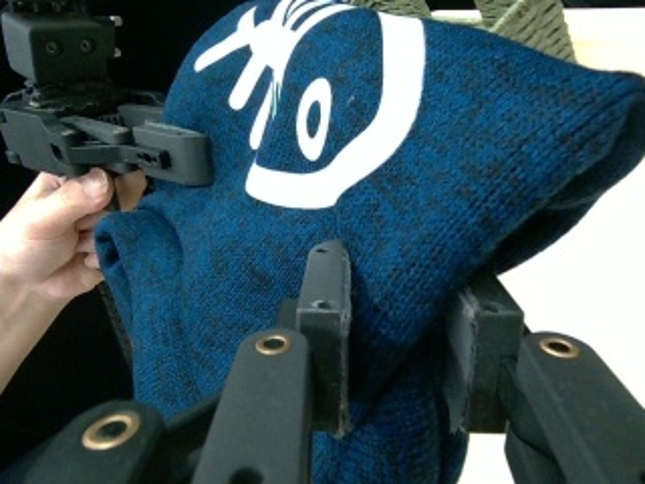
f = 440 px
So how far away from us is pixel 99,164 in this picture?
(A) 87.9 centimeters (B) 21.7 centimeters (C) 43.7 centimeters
B
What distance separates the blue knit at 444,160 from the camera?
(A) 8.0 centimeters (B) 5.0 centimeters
A
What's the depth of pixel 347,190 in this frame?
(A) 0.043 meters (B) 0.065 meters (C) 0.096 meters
C
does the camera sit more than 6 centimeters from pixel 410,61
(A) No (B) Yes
B
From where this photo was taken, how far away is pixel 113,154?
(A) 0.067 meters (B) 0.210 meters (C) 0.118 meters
B
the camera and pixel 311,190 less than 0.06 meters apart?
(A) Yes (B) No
B
